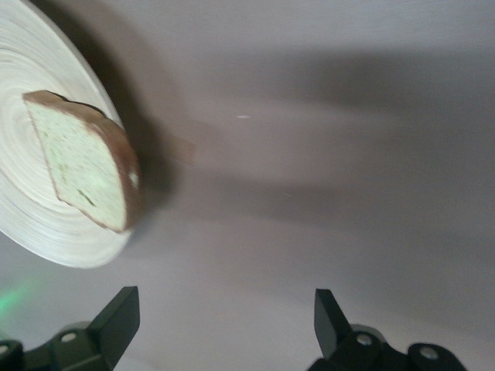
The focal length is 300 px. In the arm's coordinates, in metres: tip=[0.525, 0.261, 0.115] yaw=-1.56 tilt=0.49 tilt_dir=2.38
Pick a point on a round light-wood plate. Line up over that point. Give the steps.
Round light-wood plate: at (40, 59)
Where the gripper would land: (282, 198)
Error right in the image ≈ -0.214 m
Error up in the image ≈ 0.111 m
Image right, in the arm's axes = (cos(yaw), sin(yaw)) = (cos(-1.56), sin(-1.56)) = (0.011, -1.000)
Image up, in the arm's axes = (-sin(yaw), cos(yaw)) = (1.000, 0.011)
Move = error right × image right + error up × image up = -0.214 × (0.011, -1.000) + 0.111 × (1.000, 0.011) = (0.109, 0.215) m
New position = tip + move = (0.525, 0.261) + (0.109, 0.215) = (0.634, 0.476) m
Distance to move = √(0.109² + 0.215²) = 0.241 m
Already lined up (within 0.02 m)? 0.241 ≥ 0.02, so no
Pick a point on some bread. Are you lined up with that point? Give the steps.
Bread: at (90, 156)
Where the gripper would land: (282, 198)
Error right in the image ≈ -0.152 m
Error up in the image ≈ 0.041 m
Image right, in the arm's axes = (cos(yaw), sin(yaw)) = (cos(-1.56), sin(-1.56)) = (0.011, -1.000)
Image up, in the arm's axes = (-sin(yaw), cos(yaw)) = (1.000, 0.011)
Move = error right × image right + error up × image up = -0.152 × (0.011, -1.000) + 0.041 × (1.000, 0.011) = (0.039, 0.152) m
New position = tip + move = (0.525, 0.261) + (0.039, 0.152) = (0.564, 0.413) m
Distance to move = √(0.039² + 0.152²) = 0.157 m
Lined up (within 0.02 m)? 0.157 ≥ 0.02, so no
